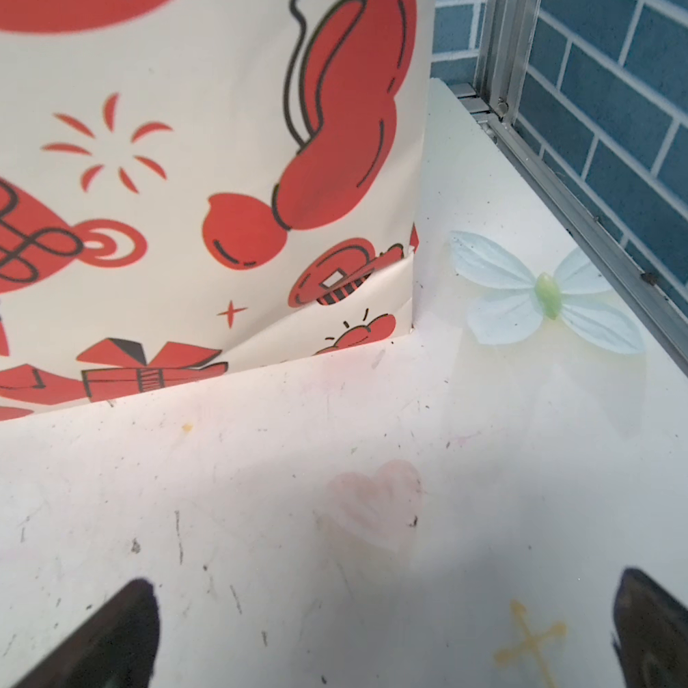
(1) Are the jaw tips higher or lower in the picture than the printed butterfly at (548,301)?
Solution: In the picture, the jaw tips appear lower than the printed butterfly at (548,301).
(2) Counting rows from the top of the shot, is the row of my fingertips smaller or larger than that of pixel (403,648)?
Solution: The row number is smaller for the fingertips.
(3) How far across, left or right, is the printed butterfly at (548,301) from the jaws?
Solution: Roughly 9.4 centimetres right.
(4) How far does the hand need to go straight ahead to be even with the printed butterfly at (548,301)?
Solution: 16.7 centimetres along the approach axis.
